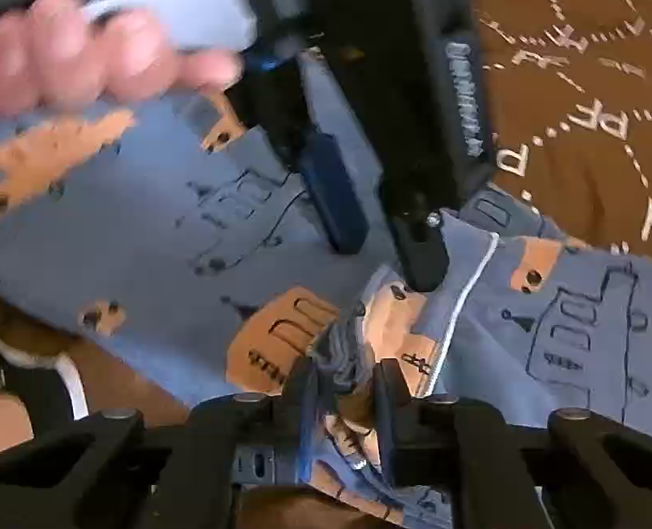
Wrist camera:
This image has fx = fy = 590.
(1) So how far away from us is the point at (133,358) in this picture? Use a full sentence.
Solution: The point at (133,358) appears at a camera distance of 0.185 m.
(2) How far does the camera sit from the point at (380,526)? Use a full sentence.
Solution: The point at (380,526) sits 0.163 m from the camera.
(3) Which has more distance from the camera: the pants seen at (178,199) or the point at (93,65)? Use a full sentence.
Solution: Of the point at (93,65) and the pants seen at (178,199), the one sitting further away is the pants seen at (178,199).
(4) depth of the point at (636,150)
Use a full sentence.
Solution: The point at (636,150) sits 0.290 m from the camera.
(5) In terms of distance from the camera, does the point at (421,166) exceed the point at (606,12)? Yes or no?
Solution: no
